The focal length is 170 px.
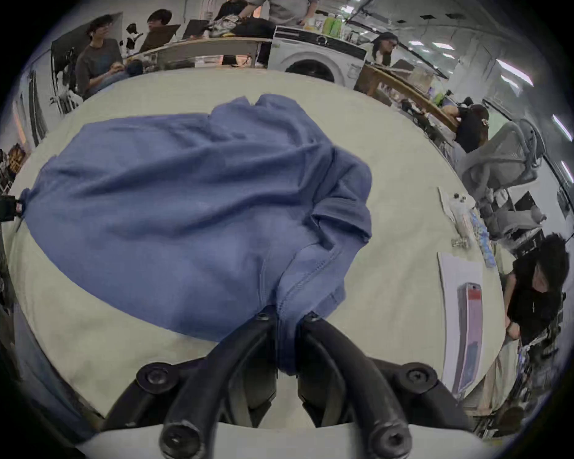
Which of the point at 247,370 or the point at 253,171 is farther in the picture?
the point at 253,171

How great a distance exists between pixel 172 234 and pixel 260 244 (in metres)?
0.07

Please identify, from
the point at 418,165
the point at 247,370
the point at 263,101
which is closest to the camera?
the point at 247,370

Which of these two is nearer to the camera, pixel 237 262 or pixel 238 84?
pixel 237 262

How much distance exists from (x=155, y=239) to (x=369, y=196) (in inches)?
9.04

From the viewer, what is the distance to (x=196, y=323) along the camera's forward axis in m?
0.10

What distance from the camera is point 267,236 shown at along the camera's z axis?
0.13 m

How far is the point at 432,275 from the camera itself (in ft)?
0.52

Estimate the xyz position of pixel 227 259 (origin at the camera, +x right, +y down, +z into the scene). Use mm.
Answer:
(-42, 21, 117)

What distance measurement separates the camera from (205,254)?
116mm

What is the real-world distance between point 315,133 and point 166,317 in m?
0.23

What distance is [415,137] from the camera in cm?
45.3

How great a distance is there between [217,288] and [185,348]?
52 millimetres

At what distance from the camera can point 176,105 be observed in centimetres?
25.1

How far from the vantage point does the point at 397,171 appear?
0.837 ft

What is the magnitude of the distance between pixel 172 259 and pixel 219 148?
108 millimetres

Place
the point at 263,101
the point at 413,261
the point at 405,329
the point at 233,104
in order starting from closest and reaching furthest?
1. the point at 405,329
2. the point at 413,261
3. the point at 233,104
4. the point at 263,101

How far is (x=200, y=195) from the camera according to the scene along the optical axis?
0.14 meters

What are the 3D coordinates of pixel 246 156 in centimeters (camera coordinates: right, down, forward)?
(-3.9, -7.0, 15.5)

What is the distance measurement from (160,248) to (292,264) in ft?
0.34

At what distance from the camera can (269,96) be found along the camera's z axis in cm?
23.6

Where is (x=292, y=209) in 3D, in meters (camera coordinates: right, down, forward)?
(0.004, -0.017, 0.146)

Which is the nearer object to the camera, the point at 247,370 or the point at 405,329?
the point at 247,370
